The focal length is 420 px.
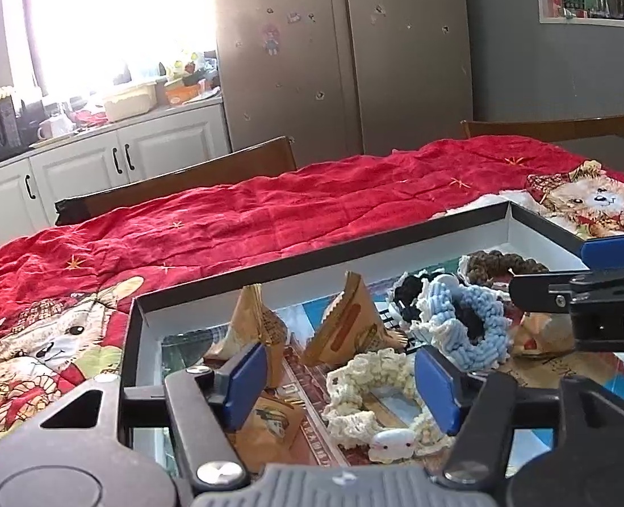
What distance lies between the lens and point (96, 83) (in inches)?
72.71

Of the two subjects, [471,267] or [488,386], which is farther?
[471,267]

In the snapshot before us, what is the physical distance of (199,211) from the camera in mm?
506

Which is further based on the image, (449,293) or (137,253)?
(137,253)

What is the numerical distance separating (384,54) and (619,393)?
1378 mm

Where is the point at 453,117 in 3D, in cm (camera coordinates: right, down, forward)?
(52.3, -51.2, 146.3)

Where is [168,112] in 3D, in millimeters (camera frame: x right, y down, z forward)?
(-594, -571, 1599)

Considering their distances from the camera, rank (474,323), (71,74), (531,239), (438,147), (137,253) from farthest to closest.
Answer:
(71,74) → (438,147) → (137,253) → (531,239) → (474,323)

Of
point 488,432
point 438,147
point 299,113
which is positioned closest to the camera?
point 488,432

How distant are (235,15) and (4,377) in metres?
1.24

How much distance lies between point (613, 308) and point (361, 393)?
5.16 inches

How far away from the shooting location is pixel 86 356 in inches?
11.43

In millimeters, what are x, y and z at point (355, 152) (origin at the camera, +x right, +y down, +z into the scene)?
(148, -353, 1442)

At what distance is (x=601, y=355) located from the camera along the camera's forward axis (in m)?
0.21

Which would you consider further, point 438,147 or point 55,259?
point 438,147

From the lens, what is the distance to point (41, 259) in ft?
1.51

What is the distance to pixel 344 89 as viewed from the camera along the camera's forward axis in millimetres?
1352

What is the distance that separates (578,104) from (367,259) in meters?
1.11

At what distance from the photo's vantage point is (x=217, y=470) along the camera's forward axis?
0.203 feet

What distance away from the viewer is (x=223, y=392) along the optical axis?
0.10m

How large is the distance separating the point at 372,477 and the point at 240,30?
4.537 ft

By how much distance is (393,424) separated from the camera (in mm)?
200

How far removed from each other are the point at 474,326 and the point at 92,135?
174.9 centimetres
